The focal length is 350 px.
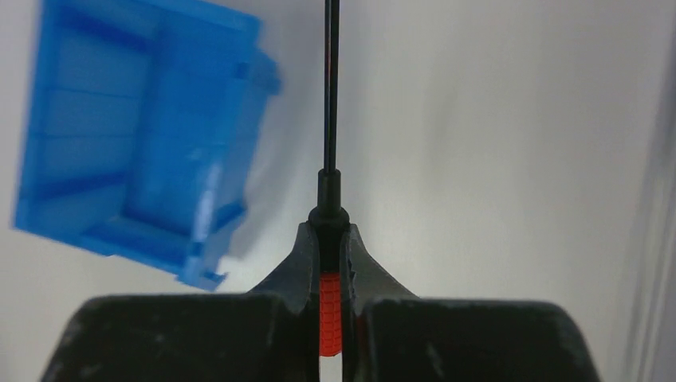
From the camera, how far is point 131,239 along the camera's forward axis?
34.9cm

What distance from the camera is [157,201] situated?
374 mm

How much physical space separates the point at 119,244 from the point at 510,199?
390mm

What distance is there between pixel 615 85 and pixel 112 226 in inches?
20.37

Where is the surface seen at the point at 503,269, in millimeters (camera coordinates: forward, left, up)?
(359, -175, -81)

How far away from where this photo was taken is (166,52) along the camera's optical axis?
1.127ft

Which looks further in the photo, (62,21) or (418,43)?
(418,43)

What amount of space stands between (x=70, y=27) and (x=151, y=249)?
0.203 meters

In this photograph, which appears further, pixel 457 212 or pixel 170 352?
pixel 457 212

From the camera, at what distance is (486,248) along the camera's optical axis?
35.6 cm

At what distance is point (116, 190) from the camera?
36.6 cm

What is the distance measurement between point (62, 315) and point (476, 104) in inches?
20.48

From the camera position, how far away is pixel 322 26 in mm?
326

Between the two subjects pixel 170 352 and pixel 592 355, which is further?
pixel 592 355

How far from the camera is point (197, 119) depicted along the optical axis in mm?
356

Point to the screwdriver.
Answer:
(329,306)

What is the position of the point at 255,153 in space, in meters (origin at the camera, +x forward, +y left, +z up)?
(0.352, 0.082, 0.040)

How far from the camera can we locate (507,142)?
0.335m
